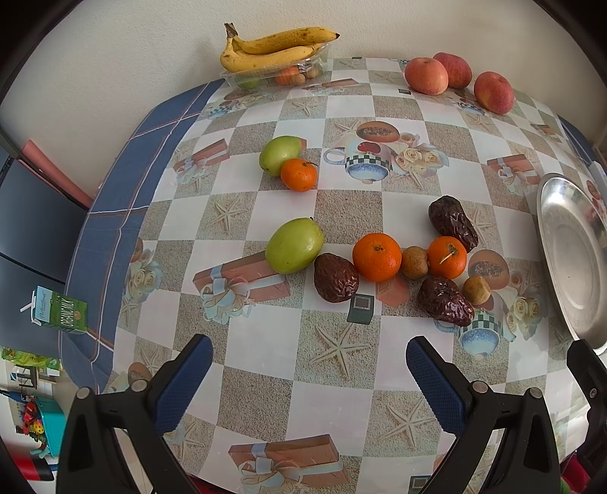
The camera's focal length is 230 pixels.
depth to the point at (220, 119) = 308 millimetres
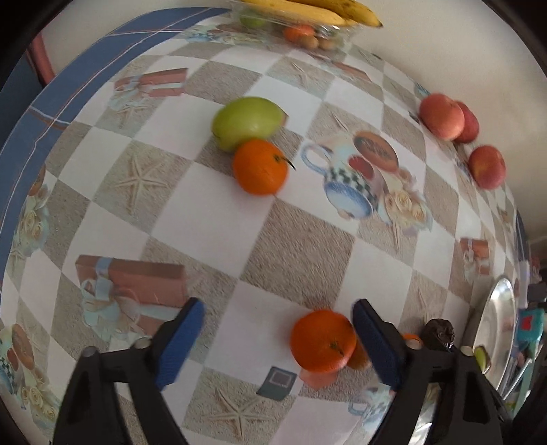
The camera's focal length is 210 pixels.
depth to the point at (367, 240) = 148 millimetres
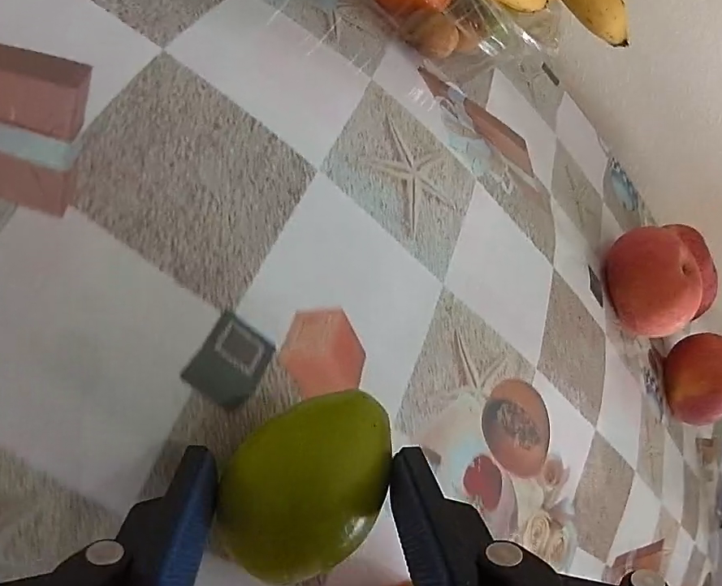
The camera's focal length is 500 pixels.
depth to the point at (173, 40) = 141 millimetres
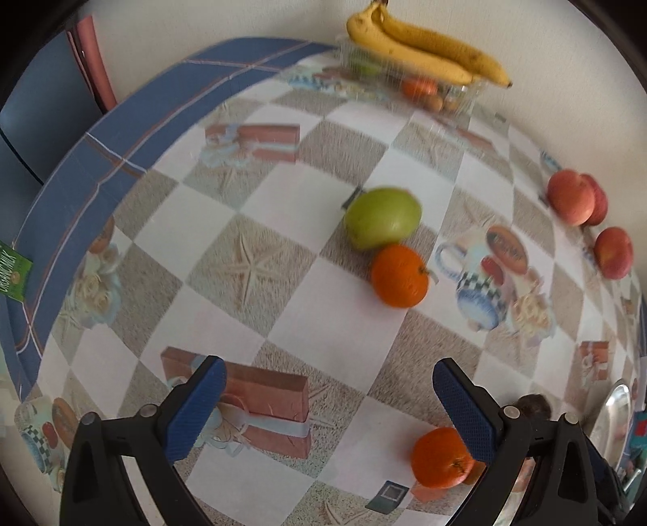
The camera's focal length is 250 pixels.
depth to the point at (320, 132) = 185 millimetres
